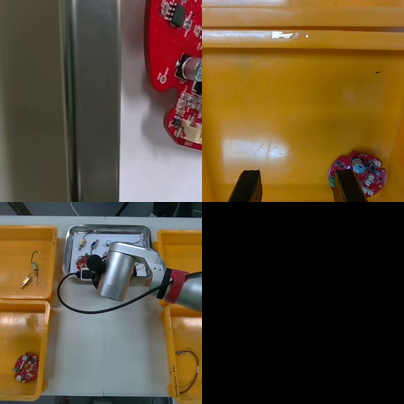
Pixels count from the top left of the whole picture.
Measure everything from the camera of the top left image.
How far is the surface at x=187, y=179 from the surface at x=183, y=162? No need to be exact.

Estimated: 1 cm.

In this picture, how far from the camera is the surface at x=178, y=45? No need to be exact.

I'd estimate 11 cm.

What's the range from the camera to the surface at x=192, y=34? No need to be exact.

The surface at x=192, y=34 sits about 11 cm away.

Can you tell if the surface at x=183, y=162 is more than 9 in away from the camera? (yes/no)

No.

